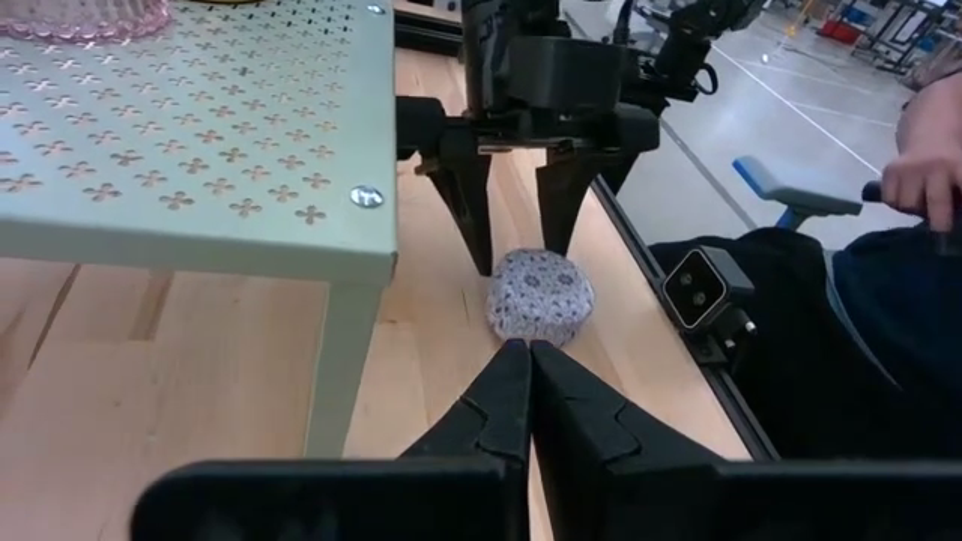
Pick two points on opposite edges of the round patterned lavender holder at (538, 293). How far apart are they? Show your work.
Real size ~ 6.2 cm
Edge pixels: (488, 289), (592, 304)
Size in the image = sqrt((592 - 488)**2 + (304 - 289)**2) = 105 px
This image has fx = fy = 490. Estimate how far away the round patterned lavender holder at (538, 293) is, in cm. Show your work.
Depth = focal length * real size / size in the image = 490 * 6.2 / 105 = 28.9 cm
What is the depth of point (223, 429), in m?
0.22
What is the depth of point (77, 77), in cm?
15.0
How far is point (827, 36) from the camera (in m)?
4.33
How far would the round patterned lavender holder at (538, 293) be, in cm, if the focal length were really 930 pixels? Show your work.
Depth = focal length * real size / size in the image = 930 * 6.2 / 105 = 54.9 cm
